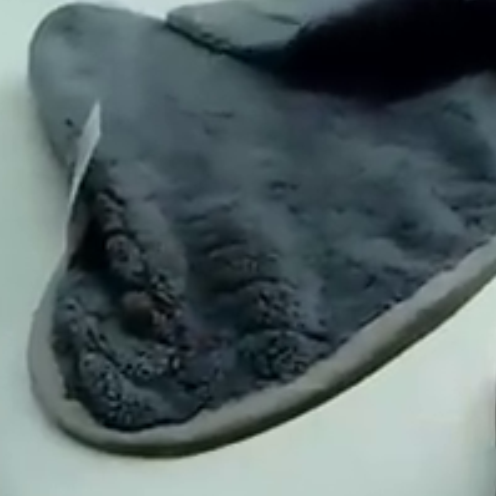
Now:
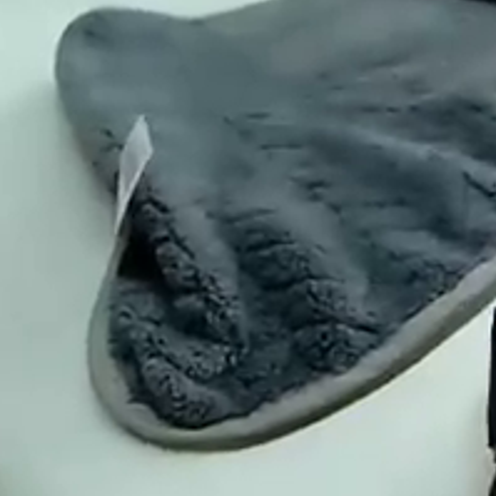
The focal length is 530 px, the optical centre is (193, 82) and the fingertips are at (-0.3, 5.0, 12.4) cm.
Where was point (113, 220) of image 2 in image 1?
[66, 208]
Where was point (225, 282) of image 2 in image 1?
[175, 281]
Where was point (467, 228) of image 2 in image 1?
[430, 235]
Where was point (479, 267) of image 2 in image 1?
[441, 275]
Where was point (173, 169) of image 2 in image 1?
[133, 163]
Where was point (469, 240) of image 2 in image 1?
[432, 248]
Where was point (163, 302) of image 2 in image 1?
[110, 297]
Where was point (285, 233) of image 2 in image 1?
[241, 233]
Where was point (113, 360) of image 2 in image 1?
[53, 353]
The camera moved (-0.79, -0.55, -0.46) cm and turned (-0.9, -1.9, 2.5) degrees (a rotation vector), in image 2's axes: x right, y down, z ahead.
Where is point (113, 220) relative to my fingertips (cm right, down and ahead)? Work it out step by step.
In image 1: (66, 208)
Lens distortion: too large to triangulate
Depth: about 22.1 cm
Right of the camera: about -3.4 cm
Down from the camera: about 6.0 cm
From the fingertips = (right, down, depth) - fingertips = (-3.4, 6.0, 22.1) - (-0.3, 5.0, 12.4) = (-3.1, 1.0, 9.7) cm
Between the fingers? no
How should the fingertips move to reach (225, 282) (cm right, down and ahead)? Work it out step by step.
In image 1: (175, 281)
Lens distortion: too large to triangulate
Depth: about 14.7 cm
Right of the camera: about 0.9 cm
Down from the camera: about 5.9 cm
From the fingertips = (right, down, depth) - fingertips = (0.9, 5.9, 14.7) - (-0.3, 5.0, 12.4) = (1.2, 0.9, 2.3) cm
Between the fingers? no
